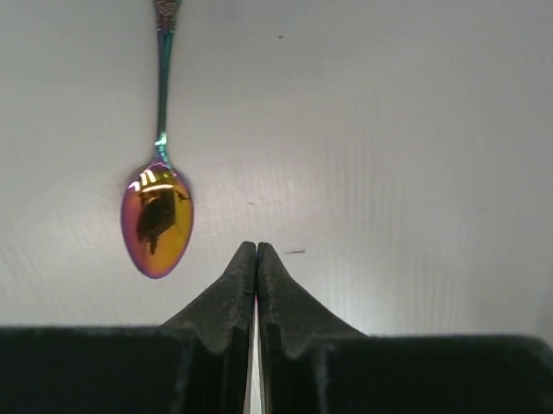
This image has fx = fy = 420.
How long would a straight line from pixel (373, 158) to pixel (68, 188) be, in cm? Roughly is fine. Somewhere around 15 cm.
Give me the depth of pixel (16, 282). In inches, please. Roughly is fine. It's about 9 in away.
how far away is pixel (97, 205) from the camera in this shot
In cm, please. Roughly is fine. That's 20 cm.
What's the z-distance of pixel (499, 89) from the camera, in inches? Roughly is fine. 8 in or so.
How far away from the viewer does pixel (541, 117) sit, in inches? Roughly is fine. The depth is 8 in.
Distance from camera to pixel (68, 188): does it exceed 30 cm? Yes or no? no
